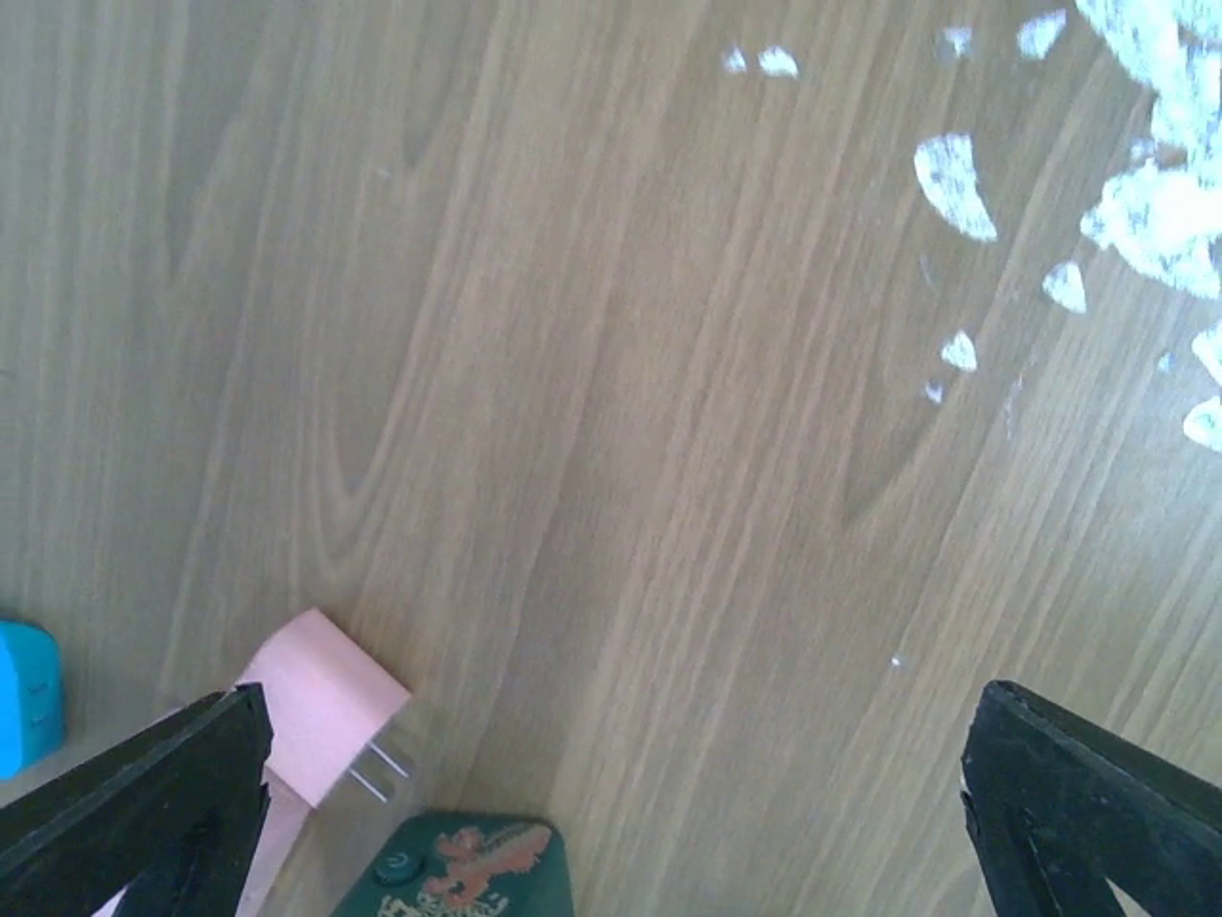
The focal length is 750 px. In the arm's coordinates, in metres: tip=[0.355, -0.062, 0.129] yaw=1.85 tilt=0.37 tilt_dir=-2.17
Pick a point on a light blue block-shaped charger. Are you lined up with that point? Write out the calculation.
Light blue block-shaped charger: pixel (31, 682)
Going straight down, the gripper lands at: (716, 523)
Offset right in the image ≈ -0.239 m
Offset up in the image ≈ -0.065 m
Image right, in the arm's axes = (cos(yaw), sin(yaw)) = (cos(1.85), sin(1.85)) = (-0.276, 0.961)
Image up, in the arm's axes = (-sin(yaw), cos(yaw)) = (-0.961, -0.276)
Move = offset right × image right + offset up × image up = -0.239 × (-0.276, 0.961) + (-0.065) × (-0.961, -0.276) = (0.128, -0.212) m
New position = tip + move = (0.355, -0.062) + (0.128, -0.212) = (0.483, -0.274) m
Length of the move = √(0.128² + (-0.212)²) = 0.248 m
Lined up (within 0.02 m)? 0.248 ≥ 0.02, so no
